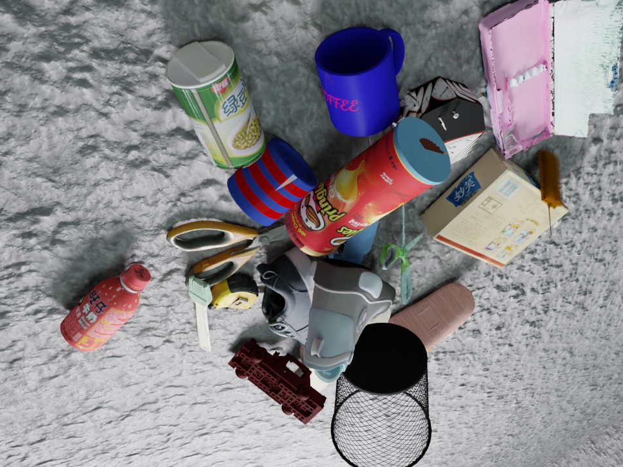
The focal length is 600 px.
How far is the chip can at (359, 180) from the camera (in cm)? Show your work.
Edges: (296, 247), (439, 135)
True span across the view ≈ 21.8 cm
Span in pixels = √((439 − 296)² + (247 − 135)²) = 182 px
Depth = focal length × true span ÷ span in pixels = 600 × 21.8 ÷ 182 = 71.9 cm
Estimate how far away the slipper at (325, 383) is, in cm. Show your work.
Edges: (299, 352), (391, 312)
True span across the view ≈ 17.9 cm
Span in pixels = √((391 − 299)² + (352 − 312)²) = 100 px
Depth = focal length × true span ÷ span in pixels = 600 × 17.9 ÷ 100 = 107.4 cm
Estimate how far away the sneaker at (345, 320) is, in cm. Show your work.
Edges: (349, 263), (327, 383)
True span across the view ≈ 17.5 cm
Span in pixels = √((349 − 327)² + (383 − 263)²) = 122 px
Depth = focal length × true span ÷ span in pixels = 600 × 17.5 ÷ 122 = 86.1 cm
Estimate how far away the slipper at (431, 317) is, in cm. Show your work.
Edges: (388, 322), (473, 299)
True span across the view ≈ 16.5 cm
Span in pixels = √((473 − 388)² + (322 − 299)²) = 88 px
Depth = focal length × true span ÷ span in pixels = 600 × 16.5 ÷ 88 = 112.5 cm
